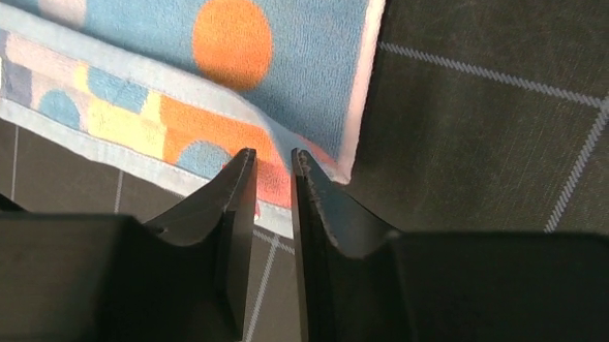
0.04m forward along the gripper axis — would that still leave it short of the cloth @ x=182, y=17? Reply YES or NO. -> YES.
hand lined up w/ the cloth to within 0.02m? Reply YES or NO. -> NO.
